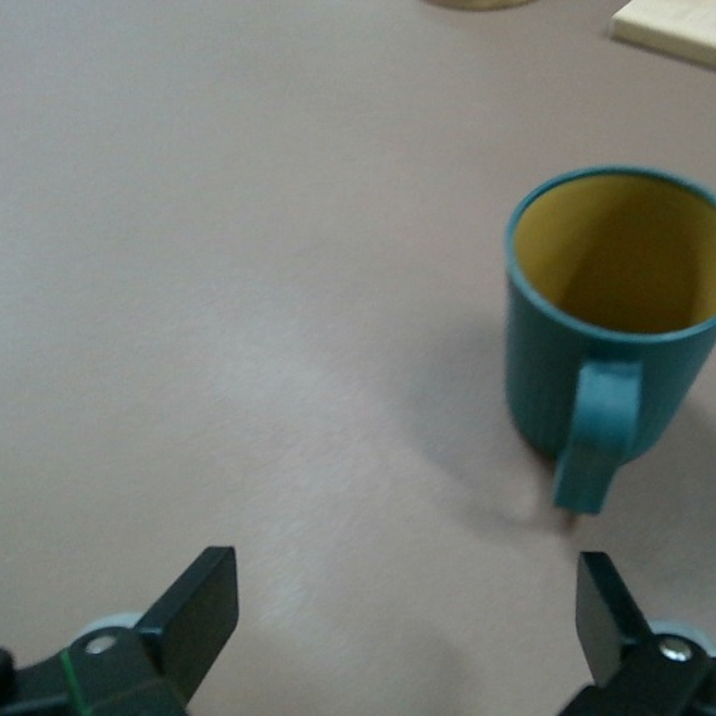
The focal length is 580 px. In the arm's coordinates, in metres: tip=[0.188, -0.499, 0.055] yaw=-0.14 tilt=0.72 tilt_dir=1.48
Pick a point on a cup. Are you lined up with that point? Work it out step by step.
Cup: pixel (627, 319)
Going straight down, the gripper lands at: (426, 630)
Offset right in the picture ≈ 0.094 m
Offset up in the picture ≈ 0.124 m
Picture right, in the arm's axes = (cos(yaw), sin(yaw)) = (cos(-0.14), sin(-0.14)) = (0.990, -0.140)
Picture up, in the arm's axes = (-sin(yaw), cos(yaw)) = (0.140, 0.990)
Move = offset right × picture right + offset up × picture up = 0.094 × (0.990, -0.140) + 0.124 × (0.140, 0.990) = (0.110, 0.110) m
Target = tip + move = (0.188, -0.499) + (0.110, 0.110) = (0.298, -0.389) m
Length of the move = √(0.110² + 0.110²) = 0.156 m
Lined up (within 0.02 m)? 0.156 ≥ 0.02, so no
